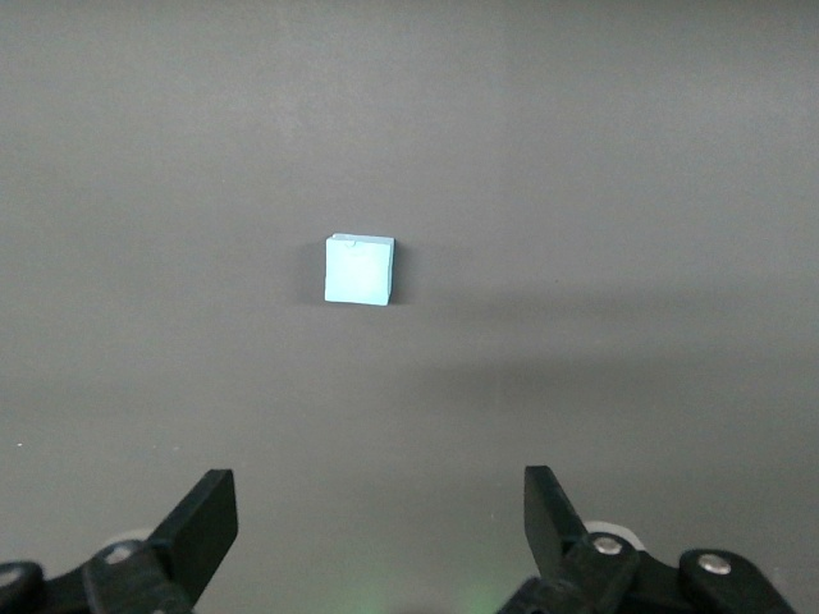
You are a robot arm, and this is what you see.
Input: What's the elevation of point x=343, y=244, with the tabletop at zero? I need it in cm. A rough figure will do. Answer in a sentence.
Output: Point x=343, y=244 is 6 centimetres above the tabletop.
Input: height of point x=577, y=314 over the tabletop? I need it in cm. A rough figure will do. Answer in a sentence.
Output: Relative to the tabletop, the height of point x=577, y=314 is 0 centimetres.
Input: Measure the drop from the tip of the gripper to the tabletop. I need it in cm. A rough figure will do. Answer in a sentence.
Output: The fingertips are 38 centimetres off the tabletop.
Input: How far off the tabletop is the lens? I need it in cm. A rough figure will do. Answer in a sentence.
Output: The camera is 52 centimetres above the tabletop.
